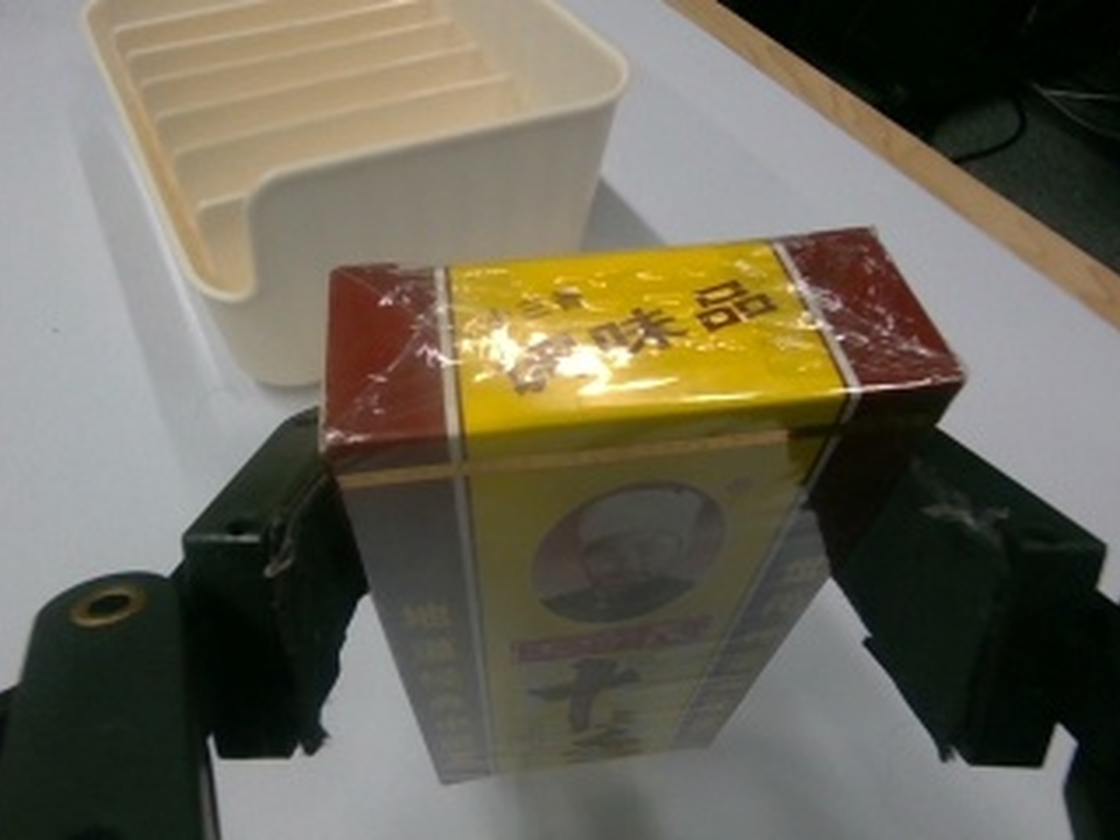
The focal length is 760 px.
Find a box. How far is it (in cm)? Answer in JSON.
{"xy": [621, 421], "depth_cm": 6.1}
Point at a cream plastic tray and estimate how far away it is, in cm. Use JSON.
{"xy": [418, 176], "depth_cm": 20.9}
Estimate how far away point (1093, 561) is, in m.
0.064
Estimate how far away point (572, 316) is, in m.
0.066
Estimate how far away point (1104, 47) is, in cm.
165.8
